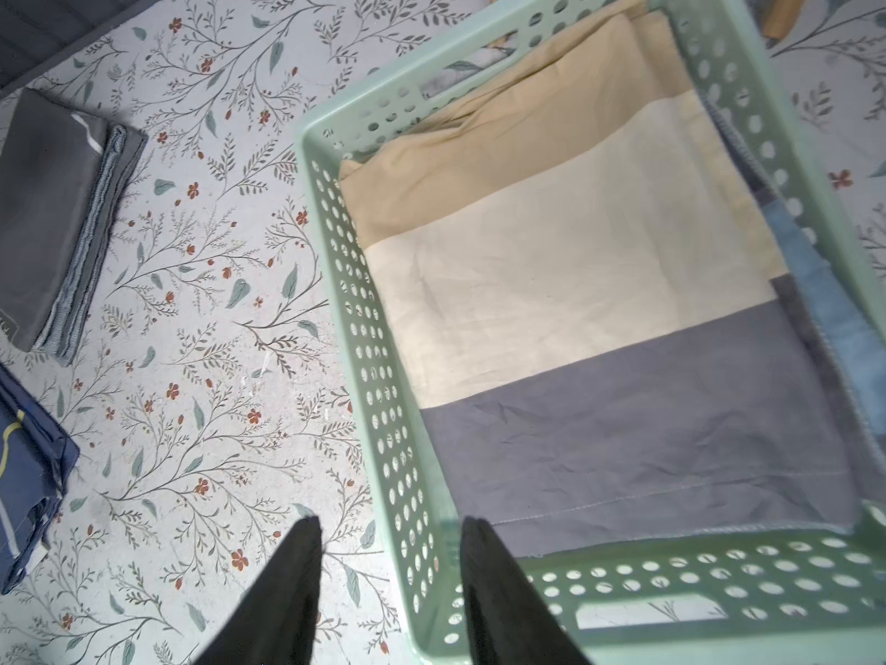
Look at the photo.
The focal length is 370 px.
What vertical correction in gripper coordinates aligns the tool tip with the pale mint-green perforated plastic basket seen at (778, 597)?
10.5 centimetres down.

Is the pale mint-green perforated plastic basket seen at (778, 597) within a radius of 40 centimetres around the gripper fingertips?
Yes.

